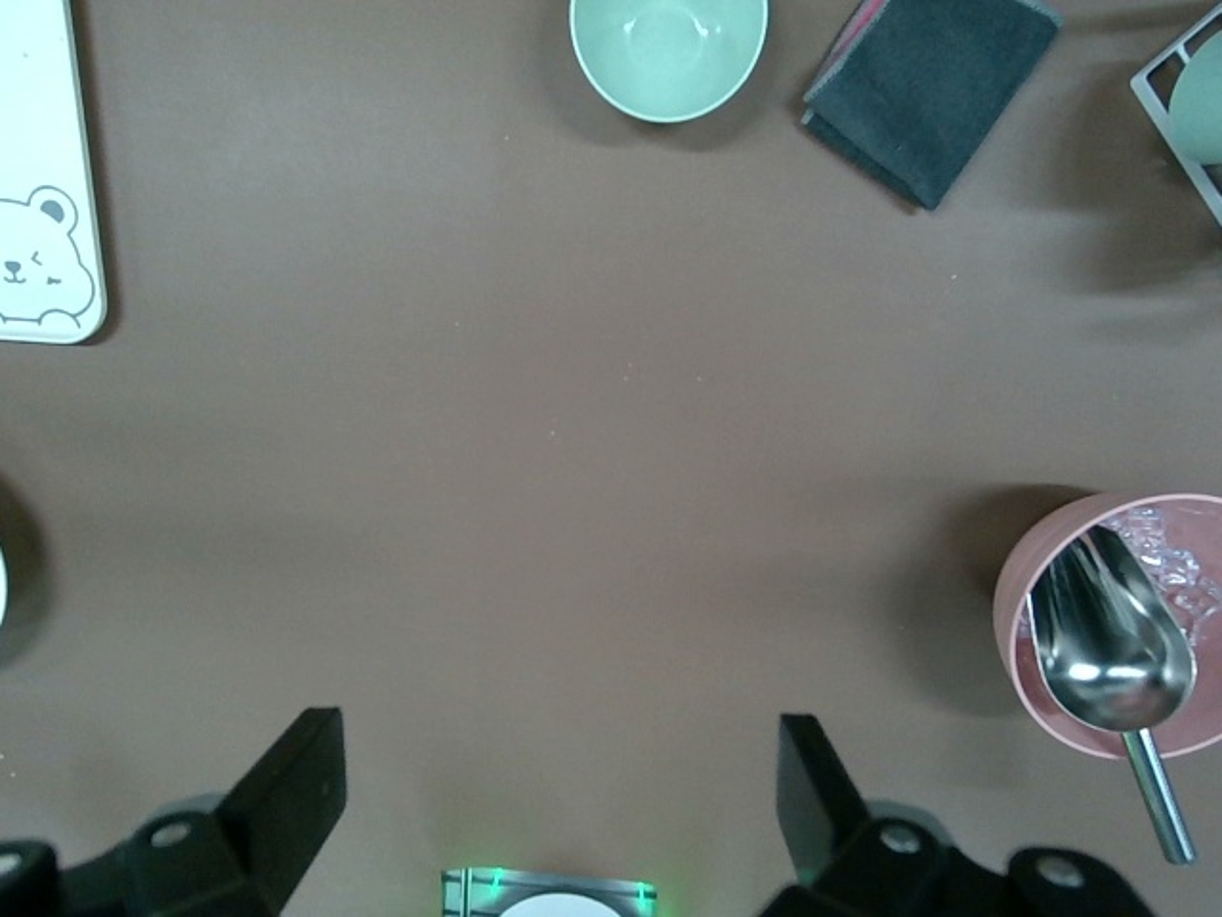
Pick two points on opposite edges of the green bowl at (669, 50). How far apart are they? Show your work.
Physical size ~ 11.3 cm
Opposite edges: (579, 62), (757, 62)
Size in pixels = 757 - 579 = 178 px
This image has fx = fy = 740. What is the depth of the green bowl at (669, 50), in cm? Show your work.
Depth = focal length * physical size / size in pixels = 740 * 11.3 / 178 = 47.0 cm
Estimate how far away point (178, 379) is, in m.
0.567
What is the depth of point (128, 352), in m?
0.563
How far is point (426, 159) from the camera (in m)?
0.523
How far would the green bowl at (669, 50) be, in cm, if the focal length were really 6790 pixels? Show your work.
Depth = focal length * physical size / size in pixels = 6790 * 11.3 / 178 = 431.1 cm
